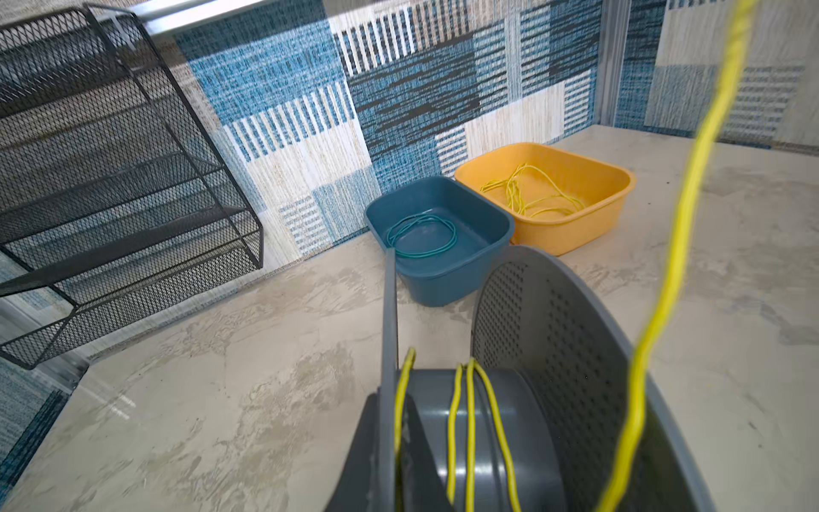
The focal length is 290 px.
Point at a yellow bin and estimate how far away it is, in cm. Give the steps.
Position in the image: (601, 184)
Edge pixels: (455, 172), (617, 220)
Span in pixels = sqrt((617 - 455)**2 + (220 - 172)**2) = 169 px
Actual span ~ 25.2 cm
Depth = focal length * actual span / span in pixels = 290 * 25.2 / 169 = 43.2 cm
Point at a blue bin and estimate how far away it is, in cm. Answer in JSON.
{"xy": [442, 278], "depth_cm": 32.9}
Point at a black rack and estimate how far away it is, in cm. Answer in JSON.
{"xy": [106, 125], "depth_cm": 41.1}
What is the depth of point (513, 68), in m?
0.58
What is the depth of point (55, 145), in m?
0.40
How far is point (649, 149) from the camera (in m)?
0.52
